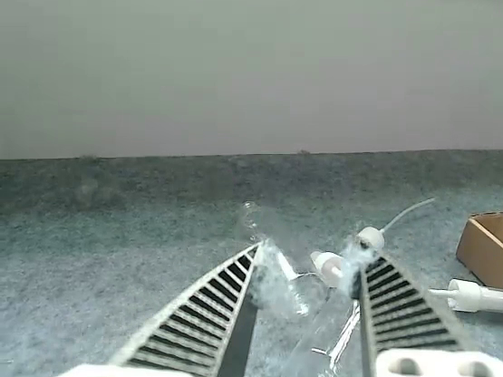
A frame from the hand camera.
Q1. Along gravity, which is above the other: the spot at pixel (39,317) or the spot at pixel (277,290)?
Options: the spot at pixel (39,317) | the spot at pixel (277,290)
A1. the spot at pixel (277,290)

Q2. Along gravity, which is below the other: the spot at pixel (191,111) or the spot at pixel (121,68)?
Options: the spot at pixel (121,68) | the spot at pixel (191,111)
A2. the spot at pixel (191,111)

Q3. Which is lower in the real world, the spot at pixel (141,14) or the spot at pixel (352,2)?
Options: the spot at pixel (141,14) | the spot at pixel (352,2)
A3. the spot at pixel (141,14)

